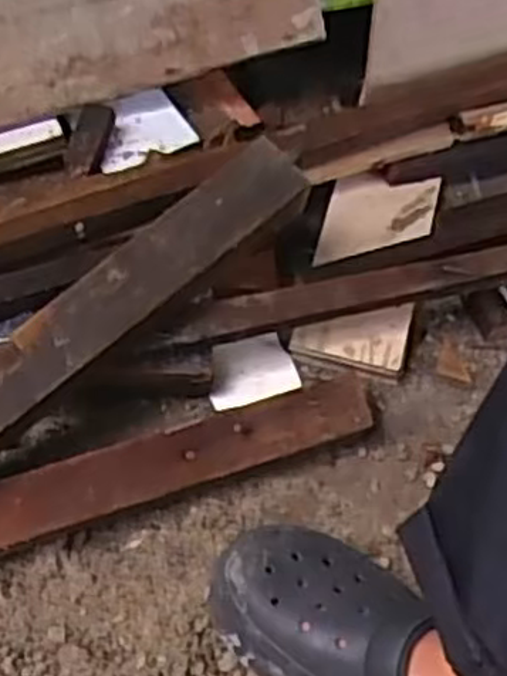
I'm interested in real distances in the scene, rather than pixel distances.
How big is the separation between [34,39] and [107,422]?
1.176 ft

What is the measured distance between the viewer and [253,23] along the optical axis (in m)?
0.92

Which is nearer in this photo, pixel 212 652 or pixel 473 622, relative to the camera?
pixel 473 622

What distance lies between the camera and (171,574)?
0.70 metres

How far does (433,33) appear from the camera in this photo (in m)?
0.96

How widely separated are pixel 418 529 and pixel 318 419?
0.15 metres

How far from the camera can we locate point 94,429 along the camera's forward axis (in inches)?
30.04

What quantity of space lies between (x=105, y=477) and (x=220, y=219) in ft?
0.72

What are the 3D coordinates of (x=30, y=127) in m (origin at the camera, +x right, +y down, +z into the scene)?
(-0.209, -0.194, 0.865)

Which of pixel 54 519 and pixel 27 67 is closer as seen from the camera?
pixel 54 519

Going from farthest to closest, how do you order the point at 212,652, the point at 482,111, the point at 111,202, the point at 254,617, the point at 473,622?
the point at 482,111, the point at 111,202, the point at 212,652, the point at 254,617, the point at 473,622

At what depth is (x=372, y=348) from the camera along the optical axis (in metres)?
0.81

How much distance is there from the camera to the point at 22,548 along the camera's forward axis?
69.4 cm

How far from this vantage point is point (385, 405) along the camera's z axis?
0.80 metres

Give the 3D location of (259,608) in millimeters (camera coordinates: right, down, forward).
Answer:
(5, 187, 612)

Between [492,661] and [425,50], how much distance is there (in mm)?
639

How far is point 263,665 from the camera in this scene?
2.051ft

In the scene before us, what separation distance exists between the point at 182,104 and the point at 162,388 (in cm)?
32.2

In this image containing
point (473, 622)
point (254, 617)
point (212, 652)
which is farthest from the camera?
point (212, 652)

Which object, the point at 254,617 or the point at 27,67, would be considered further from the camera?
the point at 27,67

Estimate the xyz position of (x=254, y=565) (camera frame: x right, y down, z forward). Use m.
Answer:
(0.002, 0.159, 0.623)

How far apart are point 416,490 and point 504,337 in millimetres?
176

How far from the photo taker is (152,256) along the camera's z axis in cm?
71.3
